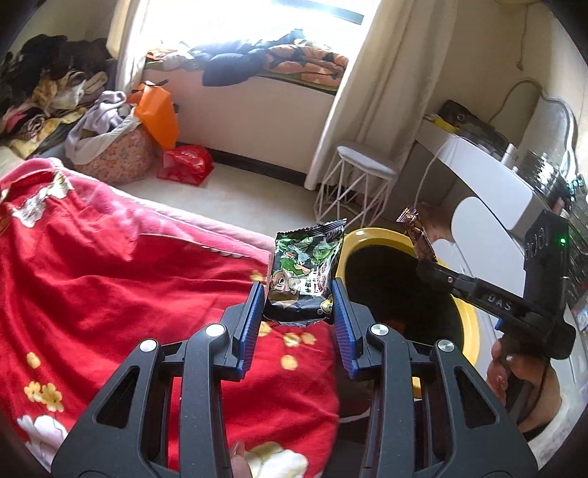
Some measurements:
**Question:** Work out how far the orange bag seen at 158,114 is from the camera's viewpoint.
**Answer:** Roughly 0.996 metres

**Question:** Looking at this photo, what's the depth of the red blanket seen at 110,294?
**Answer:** Roughly 0.164 metres

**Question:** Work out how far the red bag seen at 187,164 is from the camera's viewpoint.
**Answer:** Roughly 1.189 metres

